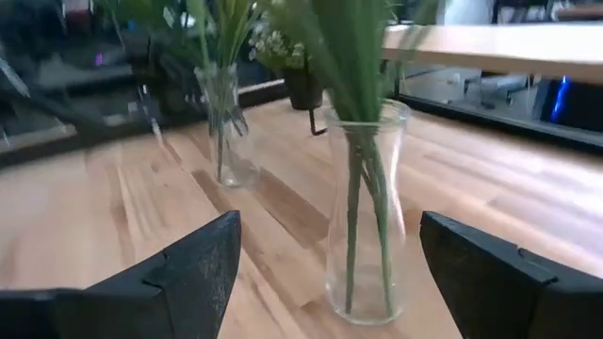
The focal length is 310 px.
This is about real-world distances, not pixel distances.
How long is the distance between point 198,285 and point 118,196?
0.383 metres

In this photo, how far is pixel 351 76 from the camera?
15.5 centimetres

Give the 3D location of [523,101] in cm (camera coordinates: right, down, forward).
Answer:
(202.7, -64.3, 284.8)

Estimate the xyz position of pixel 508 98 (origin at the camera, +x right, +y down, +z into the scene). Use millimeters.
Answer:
(1956, -695, 2957)

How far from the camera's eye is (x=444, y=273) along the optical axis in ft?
0.297

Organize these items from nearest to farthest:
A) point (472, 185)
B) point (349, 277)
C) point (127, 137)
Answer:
point (349, 277)
point (472, 185)
point (127, 137)

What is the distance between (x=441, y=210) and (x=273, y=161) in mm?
232

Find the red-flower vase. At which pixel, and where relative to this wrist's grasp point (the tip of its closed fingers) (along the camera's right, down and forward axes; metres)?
(366,212), offset (0.024, 0.007, 0.074)

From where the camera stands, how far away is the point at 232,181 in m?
0.394

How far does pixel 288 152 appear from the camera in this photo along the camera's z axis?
1.523 ft

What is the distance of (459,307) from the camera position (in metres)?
0.084

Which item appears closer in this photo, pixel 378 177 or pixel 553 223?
pixel 378 177

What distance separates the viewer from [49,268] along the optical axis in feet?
0.924

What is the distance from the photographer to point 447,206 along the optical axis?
311mm

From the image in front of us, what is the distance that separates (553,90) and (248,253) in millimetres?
3002

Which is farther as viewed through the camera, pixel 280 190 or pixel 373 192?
pixel 280 190

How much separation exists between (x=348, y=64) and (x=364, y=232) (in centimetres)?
9.9

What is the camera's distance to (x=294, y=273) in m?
0.253
